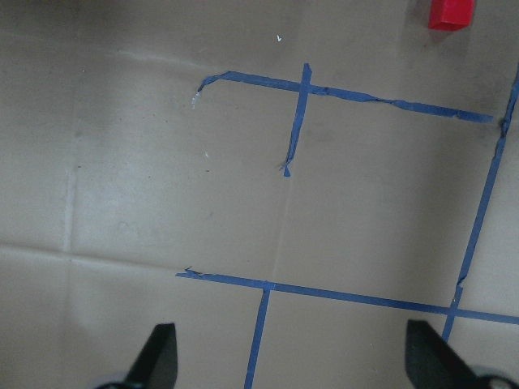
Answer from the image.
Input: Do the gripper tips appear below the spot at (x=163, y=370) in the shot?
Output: No.
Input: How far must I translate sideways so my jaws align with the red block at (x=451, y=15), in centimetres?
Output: About 17.9 cm to the right, I think.
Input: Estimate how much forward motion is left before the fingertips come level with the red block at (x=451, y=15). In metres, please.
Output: About 0.245 m.
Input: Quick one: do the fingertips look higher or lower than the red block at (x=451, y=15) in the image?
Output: The fingertips are lower in the image.
